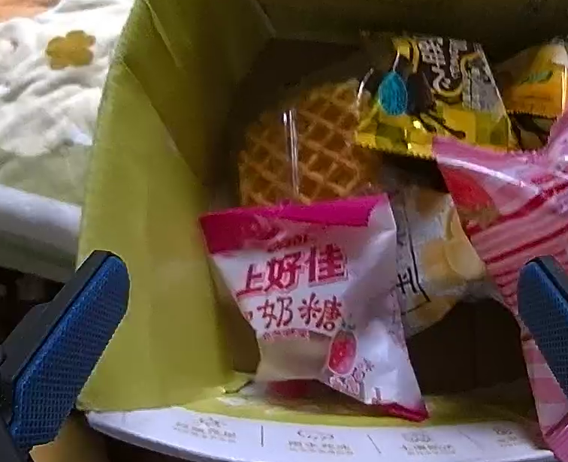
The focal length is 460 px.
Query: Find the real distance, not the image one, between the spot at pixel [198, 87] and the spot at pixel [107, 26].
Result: 14.4 inches.
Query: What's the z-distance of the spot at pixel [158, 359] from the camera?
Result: 6.2 inches.
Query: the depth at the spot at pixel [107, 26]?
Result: 19.8 inches.
